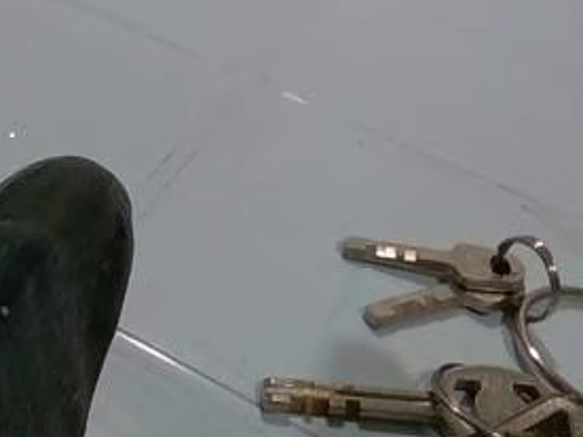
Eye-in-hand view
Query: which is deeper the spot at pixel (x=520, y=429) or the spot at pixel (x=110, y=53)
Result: spot at pixel (x=110, y=53)
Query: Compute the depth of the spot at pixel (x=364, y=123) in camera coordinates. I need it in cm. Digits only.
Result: 25.4
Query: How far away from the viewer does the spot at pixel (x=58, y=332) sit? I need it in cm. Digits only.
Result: 8.1
